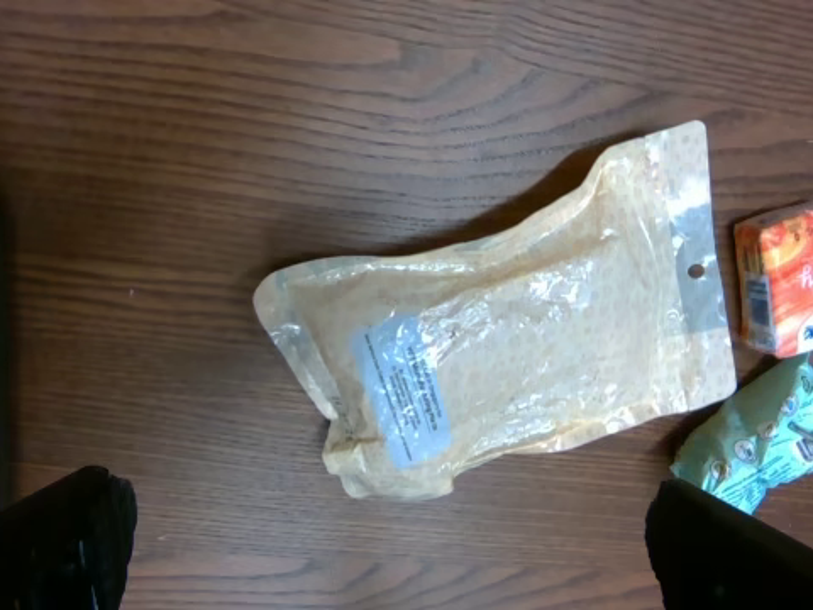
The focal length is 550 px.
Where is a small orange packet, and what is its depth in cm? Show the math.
Location: (798, 246)
Edges: (795, 206), (804, 351)
Span in the image = √((804 - 795)² + (351 - 206)²) = 145 px
Real span ≈ 7.8 cm
Distance = focal length × real span / span in the image = 550 × 7.8 / 145 = 29.6 cm
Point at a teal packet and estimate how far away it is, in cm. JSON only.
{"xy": [773, 439], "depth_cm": 29.8}
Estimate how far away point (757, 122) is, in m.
0.29
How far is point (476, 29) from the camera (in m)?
0.26
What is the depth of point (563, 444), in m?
0.30
